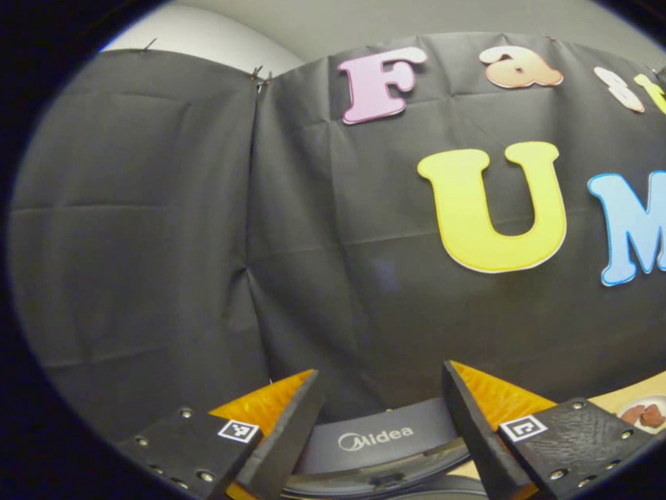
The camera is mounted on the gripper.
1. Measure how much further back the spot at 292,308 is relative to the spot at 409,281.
About 0.106m
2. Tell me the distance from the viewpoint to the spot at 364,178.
About 0.649m
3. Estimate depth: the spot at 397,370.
About 0.576m
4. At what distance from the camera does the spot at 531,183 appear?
About 0.436m
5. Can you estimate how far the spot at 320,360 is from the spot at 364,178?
About 0.585m
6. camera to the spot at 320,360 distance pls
About 0.655m
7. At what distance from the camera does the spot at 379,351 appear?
About 0.597m
